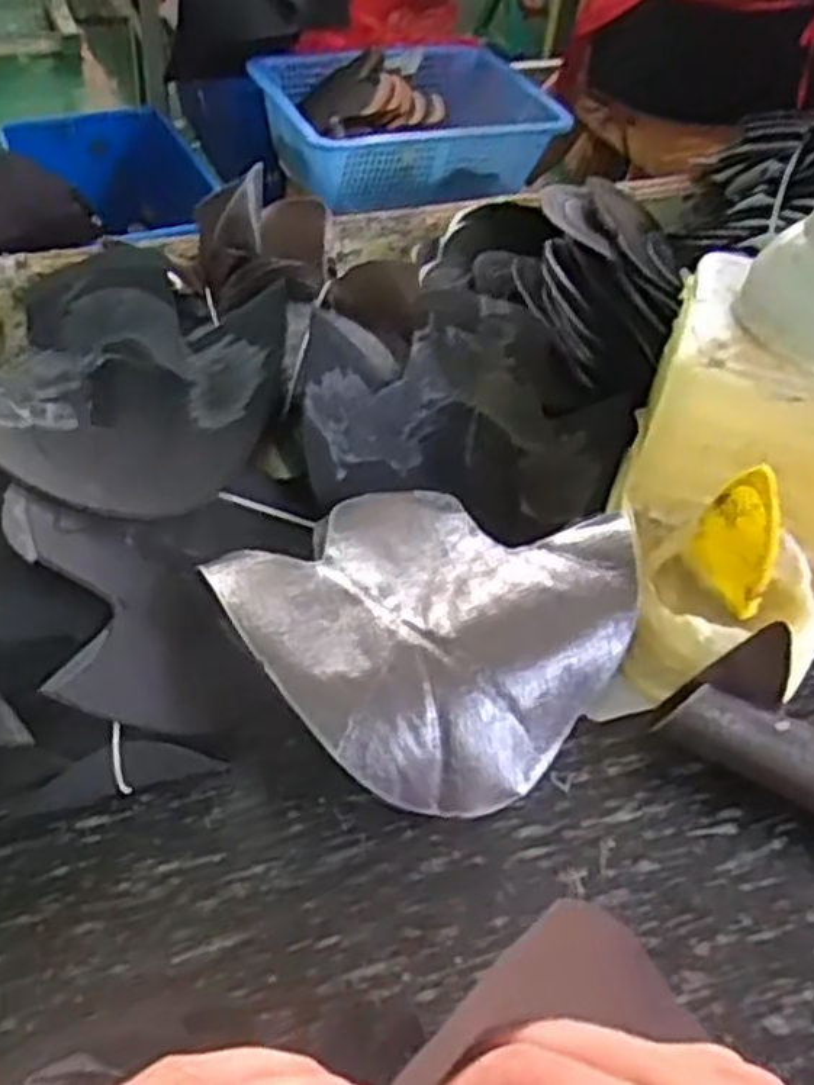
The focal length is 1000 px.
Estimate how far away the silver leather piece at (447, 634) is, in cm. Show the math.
Edge pixels: (202, 571), (637, 571)
Actual span ≈ 19.3 cm
Span in pixels = 637 − 202 = 435 px
Distance = focal length × actual span ÷ span in pixels = 1000 × 19.3 ÷ 435 = 44.4 cm
